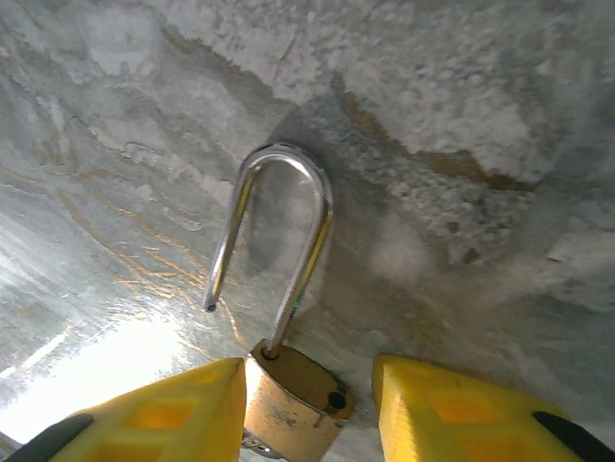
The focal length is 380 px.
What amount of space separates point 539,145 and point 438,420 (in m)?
0.05

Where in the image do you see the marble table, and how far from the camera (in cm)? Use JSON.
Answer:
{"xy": [461, 145], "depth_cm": 6.1}

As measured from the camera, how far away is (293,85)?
7.1 cm

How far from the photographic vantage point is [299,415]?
0.301 feet

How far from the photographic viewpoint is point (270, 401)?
94 mm

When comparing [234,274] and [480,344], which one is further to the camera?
[234,274]

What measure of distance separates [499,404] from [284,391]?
4.7cm

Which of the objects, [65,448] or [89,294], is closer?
[65,448]

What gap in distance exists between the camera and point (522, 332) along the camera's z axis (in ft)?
0.23

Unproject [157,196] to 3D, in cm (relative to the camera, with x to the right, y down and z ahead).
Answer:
(-4.1, -0.9, 10.1)

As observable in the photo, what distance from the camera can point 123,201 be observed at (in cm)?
10.8

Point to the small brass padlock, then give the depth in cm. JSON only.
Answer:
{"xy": [293, 399], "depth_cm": 9.1}

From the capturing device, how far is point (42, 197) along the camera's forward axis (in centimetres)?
12.7

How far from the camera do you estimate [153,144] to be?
94mm

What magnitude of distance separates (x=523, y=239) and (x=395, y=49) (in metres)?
0.04

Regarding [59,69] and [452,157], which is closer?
[452,157]

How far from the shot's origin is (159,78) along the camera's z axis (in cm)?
8.5

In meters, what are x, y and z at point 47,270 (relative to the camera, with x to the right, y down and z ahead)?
(-0.103, 0.016, 0.147)

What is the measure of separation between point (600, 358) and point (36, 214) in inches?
6.54
